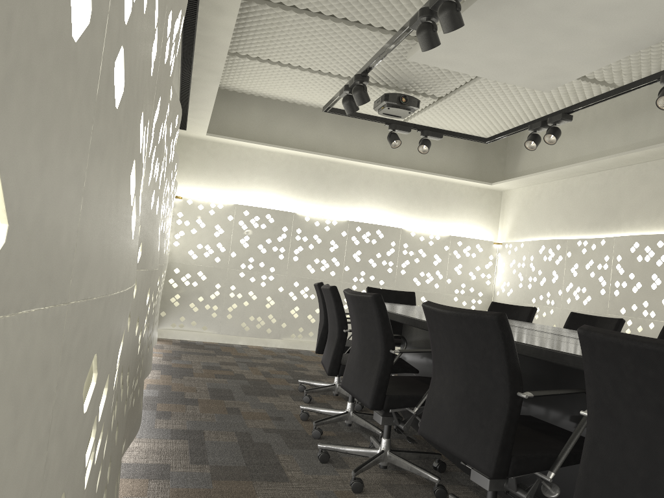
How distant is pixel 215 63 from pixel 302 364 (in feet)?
8.80

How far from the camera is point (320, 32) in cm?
404

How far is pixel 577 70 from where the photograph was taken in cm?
333

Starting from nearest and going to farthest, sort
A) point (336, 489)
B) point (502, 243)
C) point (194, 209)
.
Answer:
1. point (336, 489)
2. point (194, 209)
3. point (502, 243)

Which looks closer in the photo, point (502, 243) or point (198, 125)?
point (198, 125)

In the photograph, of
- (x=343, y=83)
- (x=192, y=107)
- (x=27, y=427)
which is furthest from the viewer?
(x=343, y=83)

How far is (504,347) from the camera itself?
1.56m

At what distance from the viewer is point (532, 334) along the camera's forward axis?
2389mm

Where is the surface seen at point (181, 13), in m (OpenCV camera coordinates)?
(-0.32, -0.51, 1.24)

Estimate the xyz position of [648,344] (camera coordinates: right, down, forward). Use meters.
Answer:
(0.64, 0.19, 1.16)

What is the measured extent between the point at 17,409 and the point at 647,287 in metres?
4.85

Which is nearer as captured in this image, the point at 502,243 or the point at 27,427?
the point at 27,427

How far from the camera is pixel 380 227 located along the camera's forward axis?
6.13m

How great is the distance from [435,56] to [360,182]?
2.92m

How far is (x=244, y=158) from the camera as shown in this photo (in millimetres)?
5921

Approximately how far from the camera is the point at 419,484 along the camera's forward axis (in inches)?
92.4

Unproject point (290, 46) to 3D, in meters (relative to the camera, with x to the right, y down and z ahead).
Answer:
(-0.31, -1.54, 4.36)

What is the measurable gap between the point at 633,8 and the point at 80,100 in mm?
2860

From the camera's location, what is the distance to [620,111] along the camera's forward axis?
16.5ft

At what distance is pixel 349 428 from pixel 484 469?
159 centimetres

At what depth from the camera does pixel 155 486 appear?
200cm

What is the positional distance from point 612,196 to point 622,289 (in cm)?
86

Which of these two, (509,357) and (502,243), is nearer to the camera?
(509,357)
